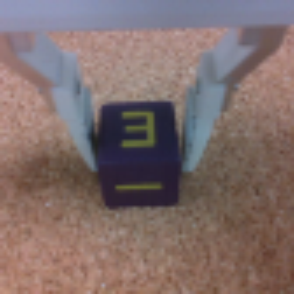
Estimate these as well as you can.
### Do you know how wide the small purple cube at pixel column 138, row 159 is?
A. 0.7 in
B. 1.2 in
B.

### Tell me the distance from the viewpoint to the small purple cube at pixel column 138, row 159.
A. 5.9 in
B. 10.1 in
A.

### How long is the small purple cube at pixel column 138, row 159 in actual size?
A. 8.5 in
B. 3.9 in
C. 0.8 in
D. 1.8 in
D.

